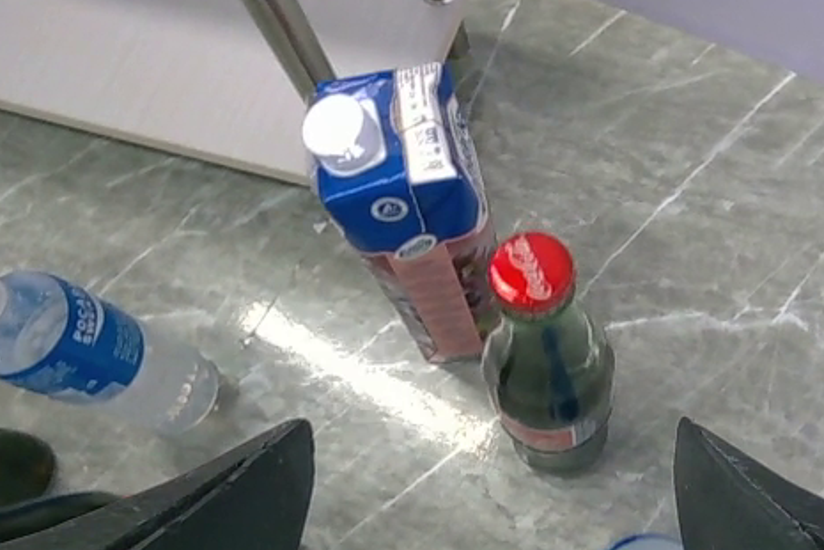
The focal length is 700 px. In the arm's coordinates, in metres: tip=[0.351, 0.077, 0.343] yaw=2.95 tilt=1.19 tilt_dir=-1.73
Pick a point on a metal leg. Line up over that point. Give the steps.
Metal leg: at (307, 61)
Spot straight below the gripper: (561, 533)
Gap right in the picture ≈ -0.125 m
Gap up in the picture ≈ 0.238 m
Picture right, in the arm's axes = (cos(yaw), sin(yaw)) = (cos(2.95), sin(2.95)) = (-0.982, 0.190)
Picture up, in the arm's axes = (-sin(yaw), cos(yaw)) = (-0.190, -0.982)
Move = gap right × picture right + gap up × picture up = -0.125 × (-0.982, 0.190) + 0.238 × (-0.190, -0.982) = (0.078, -0.257) m
Target = tip + move = (0.351, 0.077) + (0.078, -0.257) = (0.429, -0.180) m
Length of the move = √(0.078² + (-0.257)²) = 0.269 m
Lined up before moving (within 0.02 m)? 0.269 ≥ 0.02, so no
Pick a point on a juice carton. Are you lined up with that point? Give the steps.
Juice carton: at (392, 162)
Spot straight below the gripper: (561, 533)
Gap right in the picture ≈ -0.058 m
Gap up in the picture ≈ 0.138 m
Picture right, in the arm's axes = (cos(yaw), sin(yaw)) = (cos(2.95), sin(2.95)) = (-0.982, 0.190)
Picture up, in the arm's axes = (-sin(yaw), cos(yaw)) = (-0.190, -0.982)
Move = gap right × picture right + gap up × picture up = -0.058 × (-0.982, 0.190) + 0.138 × (-0.190, -0.982) = (0.031, -0.147) m
Target = tip + move = (0.351, 0.077) + (0.031, -0.147) = (0.382, -0.070) m
Length of the move = √(0.031² + (-0.147)²) = 0.150 m
Lined up (within 0.02 m)? 0.150 ≥ 0.02, so no
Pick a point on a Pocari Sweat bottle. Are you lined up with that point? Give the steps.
Pocari Sweat bottle: at (38, 334)
Spot straight below the gripper: (561, 533)
Gap right in the picture ≈ -0.262 m
Gap up in the picture ≈ 0.090 m
Picture right, in the arm's axes = (cos(yaw), sin(yaw)) = (cos(2.95), sin(2.95)) = (-0.982, 0.190)
Picture up, in the arm's axes = (-sin(yaw), cos(yaw)) = (-0.190, -0.982)
Move = gap right × picture right + gap up × picture up = -0.262 × (-0.982, 0.190) + 0.090 × (-0.190, -0.982) = (0.240, -0.138) m
Target = tip + move = (0.351, 0.077) + (0.240, -0.138) = (0.591, -0.061) m
Length of the move = √(0.240² + (-0.138)²) = 0.277 m
Lined up (within 0.02 m)? 0.277 ≥ 0.02, so no
